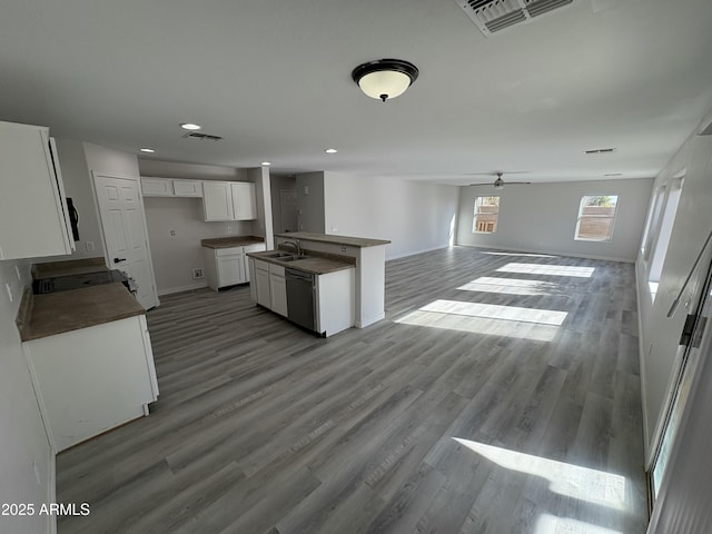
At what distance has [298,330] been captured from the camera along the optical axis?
3717 millimetres

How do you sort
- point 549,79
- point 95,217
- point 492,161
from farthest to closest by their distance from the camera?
point 492,161, point 95,217, point 549,79

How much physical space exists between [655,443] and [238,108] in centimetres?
353

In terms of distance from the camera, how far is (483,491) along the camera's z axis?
1637 millimetres

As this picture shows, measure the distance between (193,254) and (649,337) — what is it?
668cm

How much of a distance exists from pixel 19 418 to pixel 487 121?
142 inches

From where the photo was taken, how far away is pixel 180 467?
1781 millimetres

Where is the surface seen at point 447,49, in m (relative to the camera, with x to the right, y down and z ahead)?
(0.44, -1.04, 1.35)

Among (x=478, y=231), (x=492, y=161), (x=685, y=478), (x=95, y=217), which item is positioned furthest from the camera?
(x=478, y=231)

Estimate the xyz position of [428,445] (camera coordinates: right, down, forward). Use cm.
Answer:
(50, 124, 195)

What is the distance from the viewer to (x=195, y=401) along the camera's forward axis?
7.83 ft

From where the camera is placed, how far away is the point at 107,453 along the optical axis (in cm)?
190

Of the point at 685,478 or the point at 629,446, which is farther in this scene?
the point at 629,446

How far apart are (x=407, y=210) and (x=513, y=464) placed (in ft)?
24.7

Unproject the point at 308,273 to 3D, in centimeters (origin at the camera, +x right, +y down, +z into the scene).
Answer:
(-58, 7, 345)

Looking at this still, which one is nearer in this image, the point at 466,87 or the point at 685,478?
the point at 685,478

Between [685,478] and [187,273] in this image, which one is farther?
[187,273]

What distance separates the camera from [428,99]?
1.98m

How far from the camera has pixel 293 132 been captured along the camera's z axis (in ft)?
9.41

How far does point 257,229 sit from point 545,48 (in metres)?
5.62

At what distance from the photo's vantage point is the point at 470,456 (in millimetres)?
1865

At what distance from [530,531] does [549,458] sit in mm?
567

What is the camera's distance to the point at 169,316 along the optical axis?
4.18m
